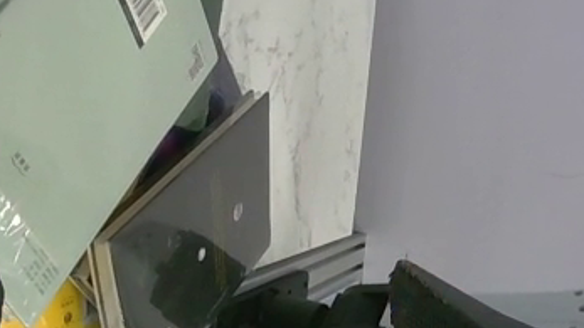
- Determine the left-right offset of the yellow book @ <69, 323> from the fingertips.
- left 7.8 cm
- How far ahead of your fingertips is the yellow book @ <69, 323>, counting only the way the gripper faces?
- approx. 12.4 cm
